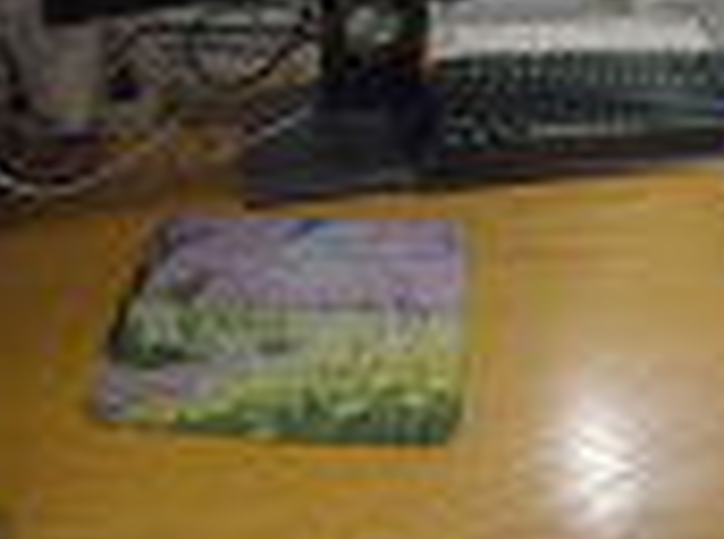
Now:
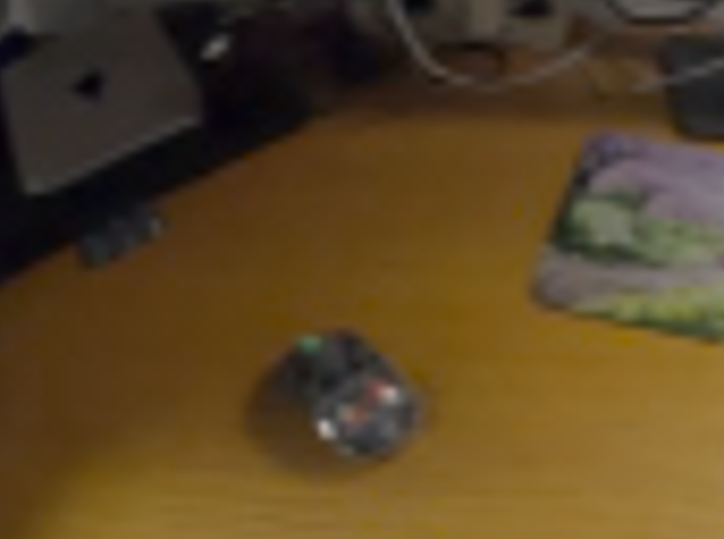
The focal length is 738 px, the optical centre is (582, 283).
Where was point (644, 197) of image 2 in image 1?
[197, 286]
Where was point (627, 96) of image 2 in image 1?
[203, 171]
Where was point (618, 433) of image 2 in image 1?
out of view
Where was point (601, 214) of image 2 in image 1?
[154, 312]
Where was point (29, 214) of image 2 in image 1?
out of view
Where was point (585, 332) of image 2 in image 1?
[128, 445]
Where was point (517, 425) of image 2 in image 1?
out of view
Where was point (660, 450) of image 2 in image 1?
out of view
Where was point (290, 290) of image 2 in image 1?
out of view
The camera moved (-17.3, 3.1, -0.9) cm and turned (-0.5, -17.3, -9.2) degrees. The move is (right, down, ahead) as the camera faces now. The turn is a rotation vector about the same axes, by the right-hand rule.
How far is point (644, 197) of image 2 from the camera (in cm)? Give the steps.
Match in image 1: (197, 286)
Lens distortion: too large to triangulate
Depth: about 57.7 cm
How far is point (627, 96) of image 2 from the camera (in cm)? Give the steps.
Match in image 1: (203, 171)
Lens distortion: too large to triangulate
Depth: about 68.9 cm
